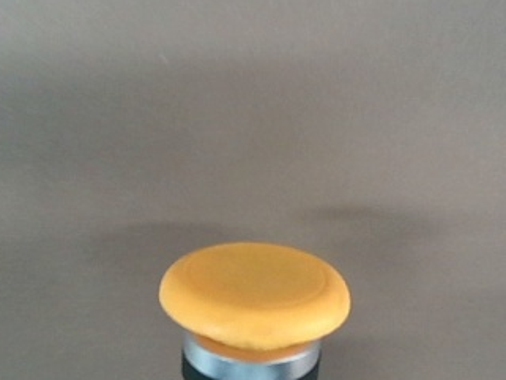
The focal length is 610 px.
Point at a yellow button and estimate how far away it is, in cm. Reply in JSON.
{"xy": [249, 297], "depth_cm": 11.7}
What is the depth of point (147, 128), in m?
0.167
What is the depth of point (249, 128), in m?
0.166
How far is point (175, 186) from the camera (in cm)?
17.3
